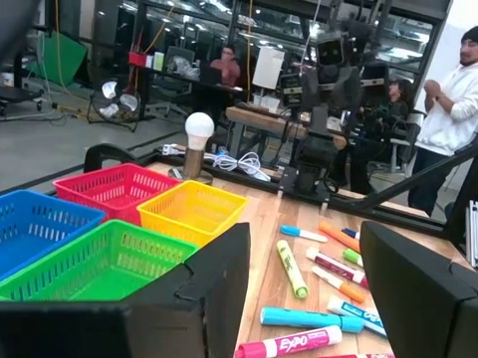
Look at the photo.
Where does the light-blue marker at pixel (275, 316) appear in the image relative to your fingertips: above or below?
Below
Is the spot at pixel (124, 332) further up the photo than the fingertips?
No
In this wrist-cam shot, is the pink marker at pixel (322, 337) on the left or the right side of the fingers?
Right
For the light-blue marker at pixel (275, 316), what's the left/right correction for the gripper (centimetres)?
1.5 centimetres left
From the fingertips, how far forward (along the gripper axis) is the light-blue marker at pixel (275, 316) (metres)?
0.187 metres
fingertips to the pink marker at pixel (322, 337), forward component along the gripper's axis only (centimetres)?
16.8 centimetres
